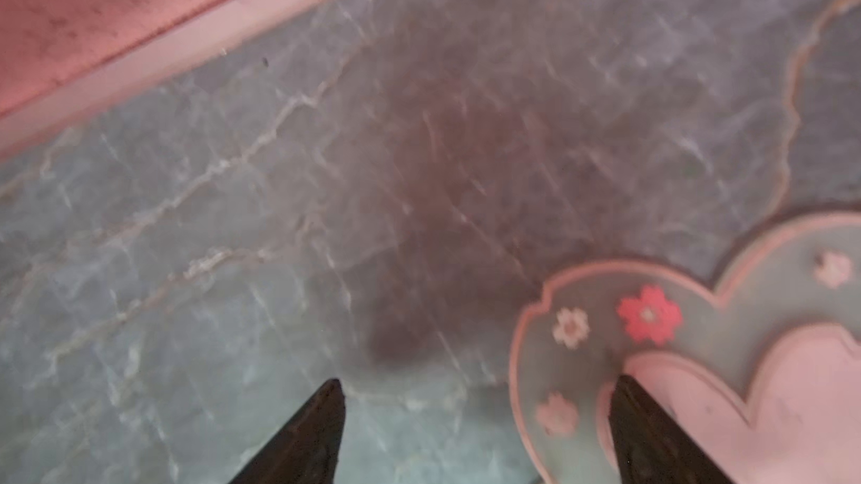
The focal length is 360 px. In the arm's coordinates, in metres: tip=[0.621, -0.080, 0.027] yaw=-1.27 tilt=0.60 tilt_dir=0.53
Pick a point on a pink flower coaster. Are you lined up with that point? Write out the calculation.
Pink flower coaster: pixel (793, 413)
Going straight down, the gripper lands at: (473, 385)
Offset right in the picture: about 0.085 m
Offset up in the picture: about -0.003 m
Picture right, in the arm's axes = (cos(yaw), sin(yaw)) = (cos(-1.27), sin(-1.27)) = (0.296, -0.955)
Picture up, in the arm's axes = (-sin(yaw), cos(yaw)) = (0.955, 0.296)
Move = offset right * picture right + offset up * picture up = 0.085 * (0.296, -0.955) + (-0.003) * (0.955, 0.296) = (0.022, -0.082) m
Target = tip + move = (0.621, -0.080) + (0.022, -0.082) = (0.643, -0.162) m
Length of the move = sqrt(0.022^2 + (-0.082)^2) = 0.085 m
Lined up (within 0.02 m)? 0.085 >= 0.02, so no
